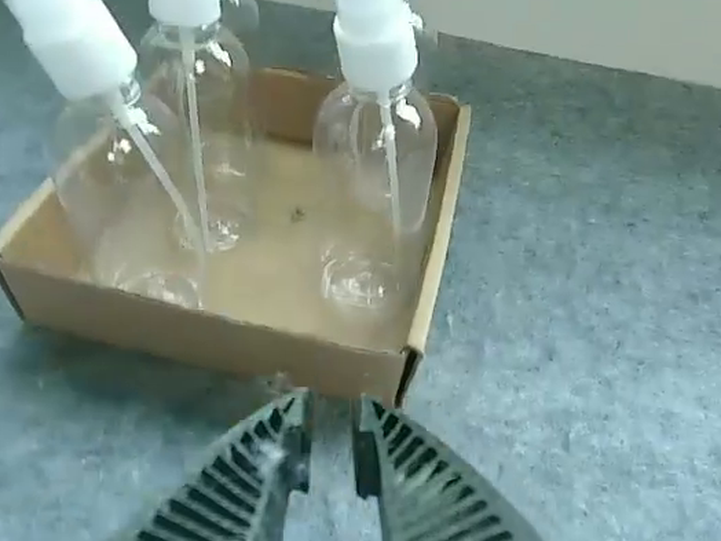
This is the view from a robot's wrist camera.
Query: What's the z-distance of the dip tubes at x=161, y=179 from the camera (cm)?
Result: 20.0
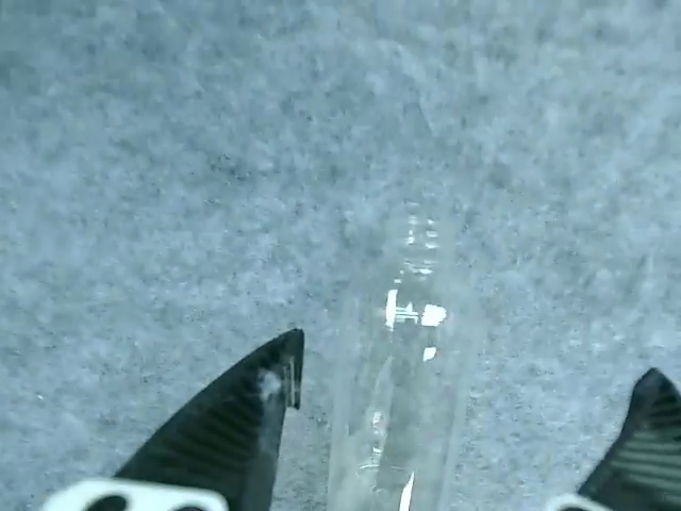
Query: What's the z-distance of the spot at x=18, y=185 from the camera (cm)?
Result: 14.8
